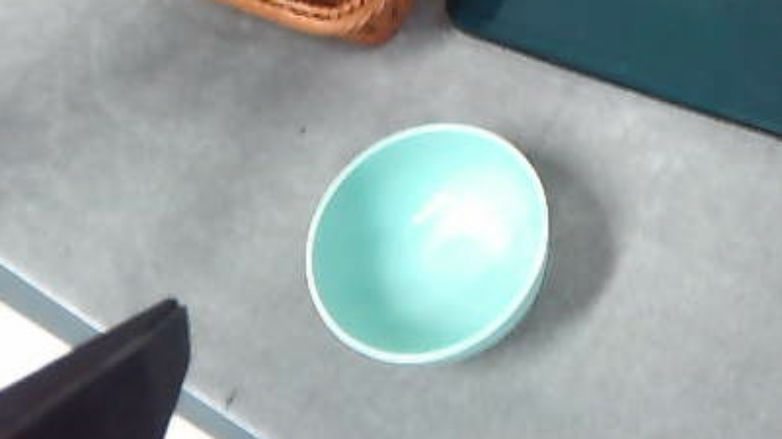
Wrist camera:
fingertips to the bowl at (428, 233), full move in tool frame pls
4.5cm left; 15.9cm down; 31.4cm forward
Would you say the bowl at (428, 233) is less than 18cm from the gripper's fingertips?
No
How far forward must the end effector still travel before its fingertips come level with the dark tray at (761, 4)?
38.1cm
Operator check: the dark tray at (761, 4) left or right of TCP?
Right
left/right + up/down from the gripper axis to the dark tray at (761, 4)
14.1cm right; 5.0cm down
